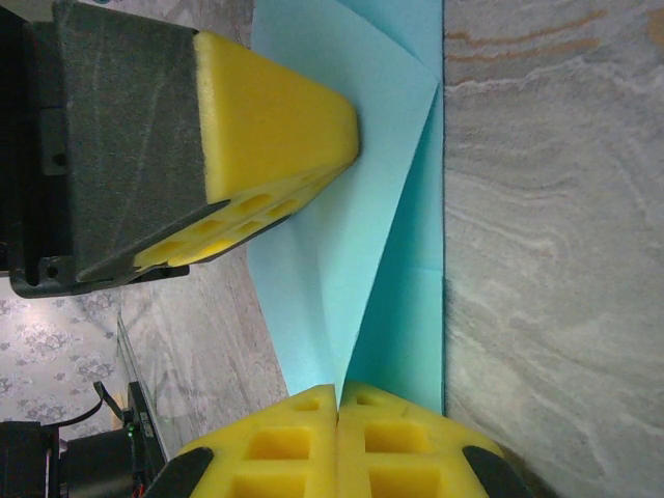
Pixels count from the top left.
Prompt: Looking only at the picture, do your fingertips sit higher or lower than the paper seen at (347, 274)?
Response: In the picture, the fingertips appear lower than the paper seen at (347, 274).

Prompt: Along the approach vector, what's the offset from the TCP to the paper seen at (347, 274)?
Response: 2.0 centimetres or so.

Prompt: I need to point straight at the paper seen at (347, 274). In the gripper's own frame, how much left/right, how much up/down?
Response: You'd move 0.2 centimetres right and 2.3 centimetres up.

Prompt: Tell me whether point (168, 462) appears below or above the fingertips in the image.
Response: In the image, point (168, 462) is below the fingertips.

